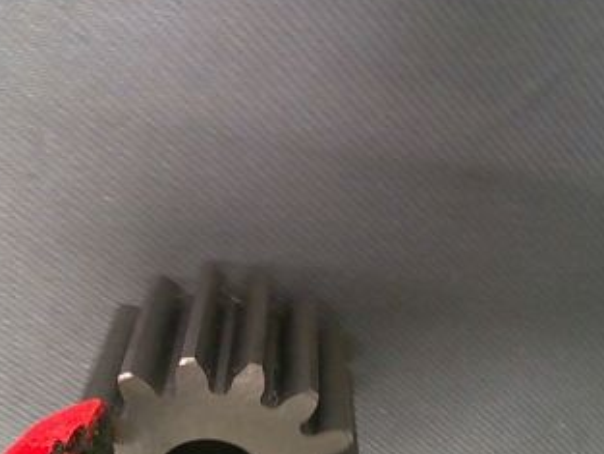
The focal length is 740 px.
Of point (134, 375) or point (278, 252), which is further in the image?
point (278, 252)

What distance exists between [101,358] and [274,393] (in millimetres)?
28

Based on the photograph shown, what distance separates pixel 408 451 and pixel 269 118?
74 millimetres

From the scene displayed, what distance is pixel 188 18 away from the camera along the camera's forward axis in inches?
4.03

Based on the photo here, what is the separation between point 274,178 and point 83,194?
2.9 centimetres

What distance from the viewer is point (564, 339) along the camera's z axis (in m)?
0.14

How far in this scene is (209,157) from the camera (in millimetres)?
112

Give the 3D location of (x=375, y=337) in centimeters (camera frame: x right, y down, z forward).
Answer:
(1.3, 1.9, 13.1)

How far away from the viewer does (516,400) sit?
5.59 inches

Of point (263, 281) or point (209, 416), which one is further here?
point (263, 281)

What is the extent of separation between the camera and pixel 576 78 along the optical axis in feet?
0.37

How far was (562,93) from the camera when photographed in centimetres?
11.3

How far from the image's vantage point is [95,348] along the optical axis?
4.96 inches

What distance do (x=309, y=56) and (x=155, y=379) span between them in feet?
0.17

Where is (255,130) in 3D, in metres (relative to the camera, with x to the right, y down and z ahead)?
(-0.007, -0.014, 0.111)

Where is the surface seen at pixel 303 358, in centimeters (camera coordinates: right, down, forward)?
(0.0, 1.9, 11.0)

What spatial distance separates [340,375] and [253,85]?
0.05 metres

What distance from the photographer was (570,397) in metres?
0.14

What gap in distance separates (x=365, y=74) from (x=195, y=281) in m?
0.04

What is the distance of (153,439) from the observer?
0.10 m

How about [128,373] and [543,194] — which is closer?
[128,373]
